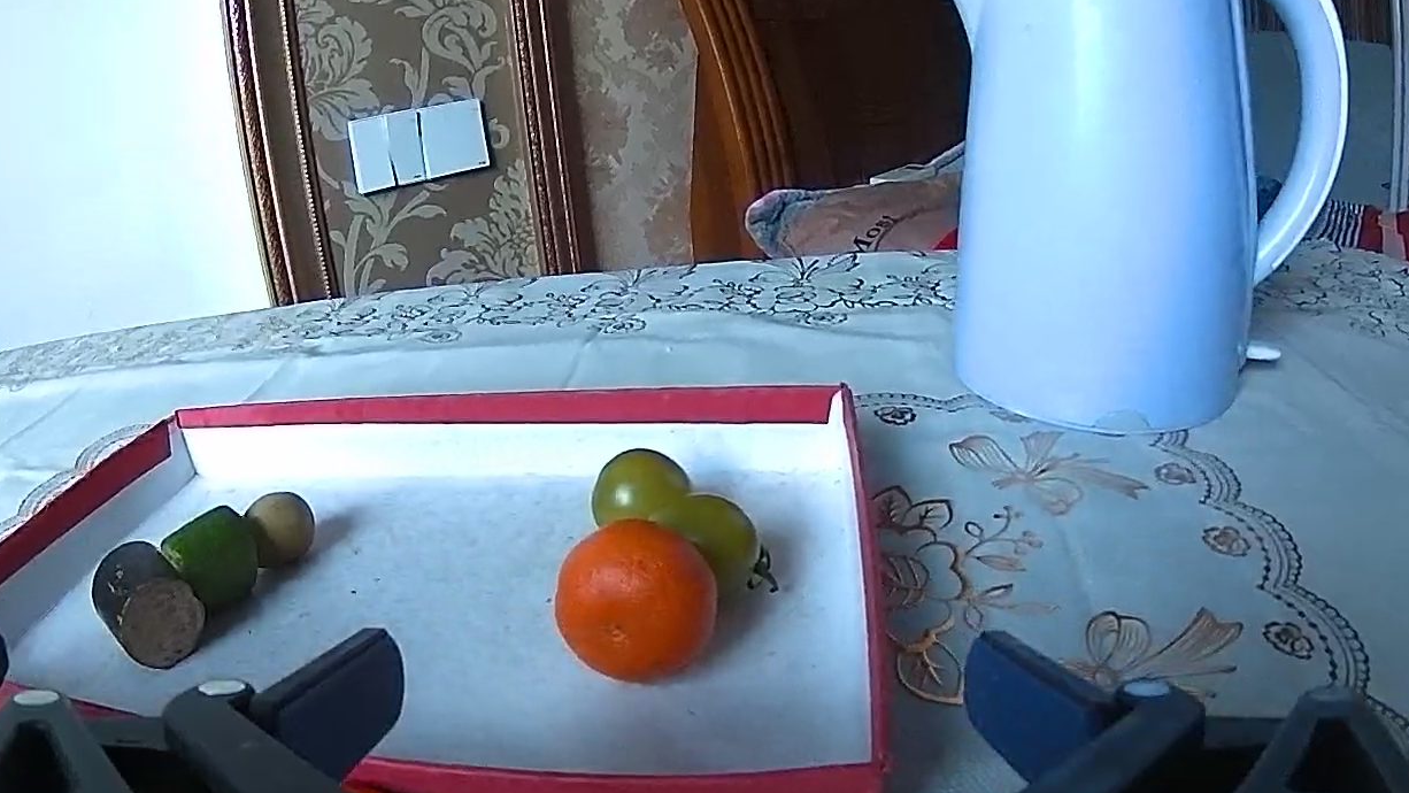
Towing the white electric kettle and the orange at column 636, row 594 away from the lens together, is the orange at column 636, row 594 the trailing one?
yes

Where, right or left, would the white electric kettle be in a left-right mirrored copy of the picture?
left

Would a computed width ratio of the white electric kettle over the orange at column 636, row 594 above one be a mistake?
no

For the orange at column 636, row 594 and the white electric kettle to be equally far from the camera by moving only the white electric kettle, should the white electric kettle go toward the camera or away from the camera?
toward the camera

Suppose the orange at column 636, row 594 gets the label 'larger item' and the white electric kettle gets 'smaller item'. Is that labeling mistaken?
yes

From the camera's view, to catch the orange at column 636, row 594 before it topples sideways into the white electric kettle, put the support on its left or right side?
right

